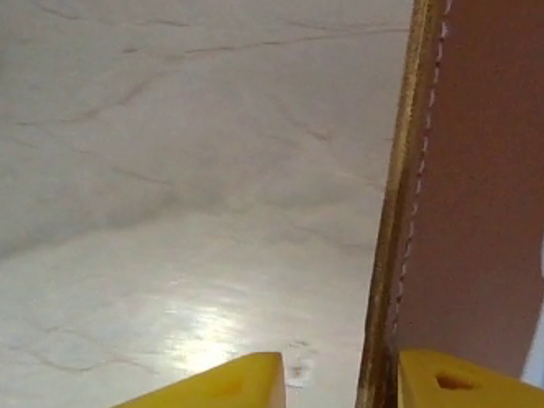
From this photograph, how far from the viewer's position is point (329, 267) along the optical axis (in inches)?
6.23

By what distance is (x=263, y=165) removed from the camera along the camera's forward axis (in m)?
0.15

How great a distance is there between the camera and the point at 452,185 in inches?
3.69

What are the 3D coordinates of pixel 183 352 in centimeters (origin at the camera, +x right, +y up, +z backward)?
(-2.2, -3.8, -17.2)

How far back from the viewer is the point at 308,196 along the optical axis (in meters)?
0.15

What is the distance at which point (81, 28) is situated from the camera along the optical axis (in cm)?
15.1

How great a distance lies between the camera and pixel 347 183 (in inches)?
5.96

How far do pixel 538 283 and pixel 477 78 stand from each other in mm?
66

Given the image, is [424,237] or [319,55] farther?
[319,55]

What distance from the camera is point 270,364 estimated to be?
8.8 centimetres

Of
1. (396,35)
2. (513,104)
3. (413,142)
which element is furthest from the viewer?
(396,35)

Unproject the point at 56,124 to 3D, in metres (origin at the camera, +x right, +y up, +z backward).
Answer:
(-0.052, 0.019, -0.159)

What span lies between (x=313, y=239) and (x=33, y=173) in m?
0.07

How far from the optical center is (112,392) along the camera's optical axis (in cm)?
17.9

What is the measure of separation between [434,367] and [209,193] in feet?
0.28

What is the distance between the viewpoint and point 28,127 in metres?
0.16

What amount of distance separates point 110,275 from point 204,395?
0.311 feet

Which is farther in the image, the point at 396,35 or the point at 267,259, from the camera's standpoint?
the point at 267,259

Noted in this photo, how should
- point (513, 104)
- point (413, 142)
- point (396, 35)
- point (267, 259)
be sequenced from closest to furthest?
point (413, 142)
point (513, 104)
point (396, 35)
point (267, 259)

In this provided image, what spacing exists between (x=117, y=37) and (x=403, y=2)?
66 mm

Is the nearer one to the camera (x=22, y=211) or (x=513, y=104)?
(x=513, y=104)

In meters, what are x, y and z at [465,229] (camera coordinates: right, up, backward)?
(0.031, -0.004, -0.101)
